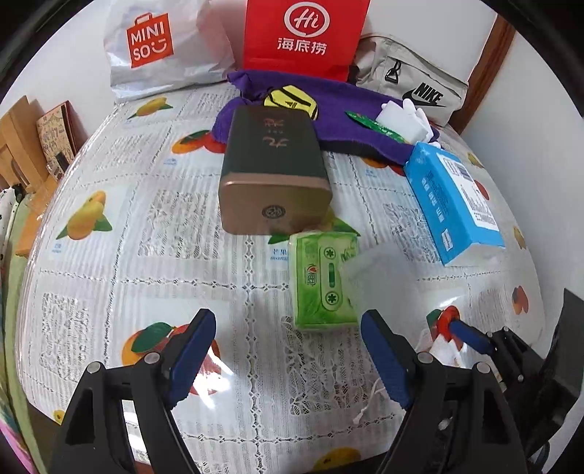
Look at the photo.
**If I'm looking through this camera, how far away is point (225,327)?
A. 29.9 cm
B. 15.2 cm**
B

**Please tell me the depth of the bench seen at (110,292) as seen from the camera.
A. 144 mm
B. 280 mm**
A

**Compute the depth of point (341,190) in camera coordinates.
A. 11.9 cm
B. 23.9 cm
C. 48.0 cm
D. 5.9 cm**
B

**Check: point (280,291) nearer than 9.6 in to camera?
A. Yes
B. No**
A

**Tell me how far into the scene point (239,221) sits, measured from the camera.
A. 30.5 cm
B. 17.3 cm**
B

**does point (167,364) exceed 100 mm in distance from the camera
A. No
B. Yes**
A

